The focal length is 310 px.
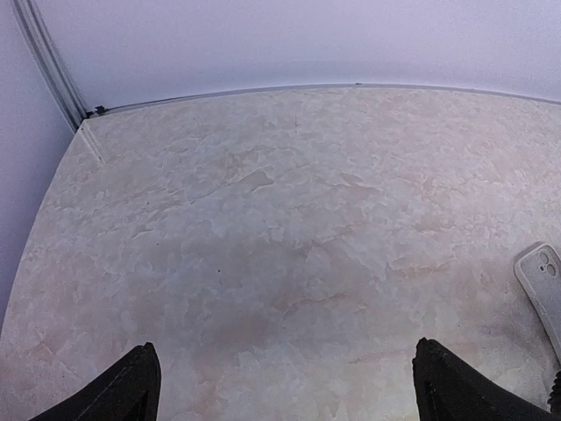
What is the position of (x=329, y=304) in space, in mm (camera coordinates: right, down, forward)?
(44, 87, 276)

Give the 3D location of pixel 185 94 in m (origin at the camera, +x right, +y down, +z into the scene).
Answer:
(-0.174, -0.211, 0.517)

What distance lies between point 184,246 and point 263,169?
13.3 cm

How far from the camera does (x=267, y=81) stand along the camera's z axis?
50.6 cm

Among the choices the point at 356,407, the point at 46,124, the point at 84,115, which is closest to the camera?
the point at 356,407

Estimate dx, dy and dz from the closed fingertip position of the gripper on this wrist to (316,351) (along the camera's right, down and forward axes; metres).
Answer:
(0.030, 0.072, 0.157)

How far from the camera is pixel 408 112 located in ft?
1.429

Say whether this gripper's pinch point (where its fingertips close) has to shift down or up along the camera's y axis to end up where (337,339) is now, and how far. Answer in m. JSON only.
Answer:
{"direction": "down", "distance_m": 0.064}

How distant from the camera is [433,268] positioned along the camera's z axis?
0.288 metres

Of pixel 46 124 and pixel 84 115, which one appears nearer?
pixel 46 124

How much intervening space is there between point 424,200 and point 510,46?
413 mm

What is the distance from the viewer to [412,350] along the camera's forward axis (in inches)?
9.58

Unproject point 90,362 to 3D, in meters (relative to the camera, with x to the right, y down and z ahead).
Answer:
(-0.191, 0.152, 0.244)

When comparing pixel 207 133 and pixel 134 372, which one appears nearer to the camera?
pixel 134 372

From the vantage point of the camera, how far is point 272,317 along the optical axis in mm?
271

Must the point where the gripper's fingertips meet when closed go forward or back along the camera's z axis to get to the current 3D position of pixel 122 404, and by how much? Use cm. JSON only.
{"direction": "back", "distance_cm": 2.6}

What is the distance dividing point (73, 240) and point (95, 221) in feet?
0.128

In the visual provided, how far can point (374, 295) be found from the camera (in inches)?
10.94

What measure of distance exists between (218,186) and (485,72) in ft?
1.790

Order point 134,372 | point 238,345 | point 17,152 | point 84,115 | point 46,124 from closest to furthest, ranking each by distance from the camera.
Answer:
point 134,372
point 238,345
point 17,152
point 46,124
point 84,115

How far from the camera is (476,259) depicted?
0.290 m

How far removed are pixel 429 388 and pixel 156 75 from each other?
0.563 m

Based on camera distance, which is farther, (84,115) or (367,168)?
(84,115)

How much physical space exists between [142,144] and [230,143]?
0.459ft

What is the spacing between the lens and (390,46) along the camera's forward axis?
1.482 ft

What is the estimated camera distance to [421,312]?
10.36 inches

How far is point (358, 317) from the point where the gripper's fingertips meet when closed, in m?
0.192
